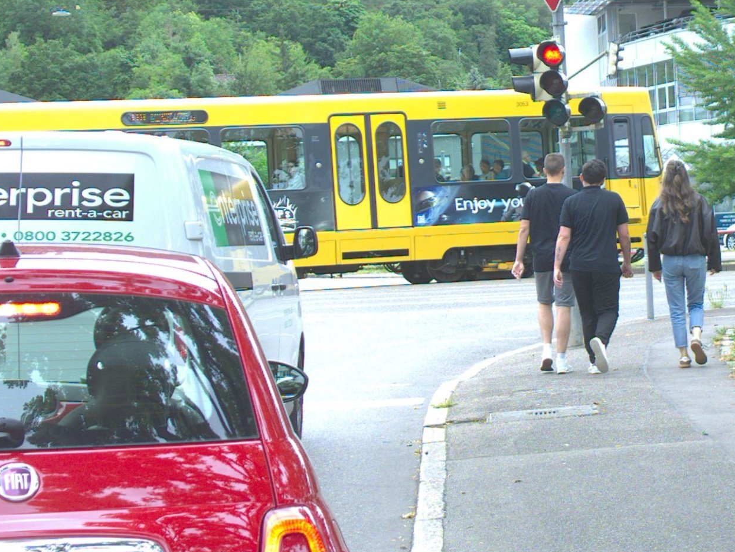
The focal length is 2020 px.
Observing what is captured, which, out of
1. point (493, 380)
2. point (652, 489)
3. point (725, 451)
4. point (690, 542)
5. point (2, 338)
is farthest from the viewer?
point (493, 380)

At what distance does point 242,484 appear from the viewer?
14.3 ft

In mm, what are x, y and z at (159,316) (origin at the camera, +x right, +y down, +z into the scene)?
(-476, 91, 4646)

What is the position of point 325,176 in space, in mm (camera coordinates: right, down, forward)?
(-735, -1728, 35351)

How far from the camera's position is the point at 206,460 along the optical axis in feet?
13.9

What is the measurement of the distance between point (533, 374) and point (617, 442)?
538 cm

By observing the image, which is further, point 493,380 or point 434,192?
point 434,192

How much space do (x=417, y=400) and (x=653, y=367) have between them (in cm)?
202

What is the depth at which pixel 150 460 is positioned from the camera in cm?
418

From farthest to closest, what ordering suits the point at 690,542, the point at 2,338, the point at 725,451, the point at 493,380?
1. the point at 493,380
2. the point at 725,451
3. the point at 690,542
4. the point at 2,338

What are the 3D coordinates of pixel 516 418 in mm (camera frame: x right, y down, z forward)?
(1007, 957, 13659)

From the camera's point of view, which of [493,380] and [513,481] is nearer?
[513,481]

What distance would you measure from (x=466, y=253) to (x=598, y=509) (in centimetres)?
2667

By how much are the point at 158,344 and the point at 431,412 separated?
10531 millimetres

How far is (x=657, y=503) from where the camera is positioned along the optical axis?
982 centimetres

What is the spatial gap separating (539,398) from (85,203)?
20.4ft

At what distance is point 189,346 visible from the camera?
4.47 metres

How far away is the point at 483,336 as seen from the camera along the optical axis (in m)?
22.9

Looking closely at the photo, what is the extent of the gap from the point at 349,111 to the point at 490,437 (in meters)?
23.1

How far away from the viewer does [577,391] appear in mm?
15054

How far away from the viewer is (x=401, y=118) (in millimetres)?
35855

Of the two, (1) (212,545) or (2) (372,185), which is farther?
(2) (372,185)

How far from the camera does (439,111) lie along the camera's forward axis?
36.0m
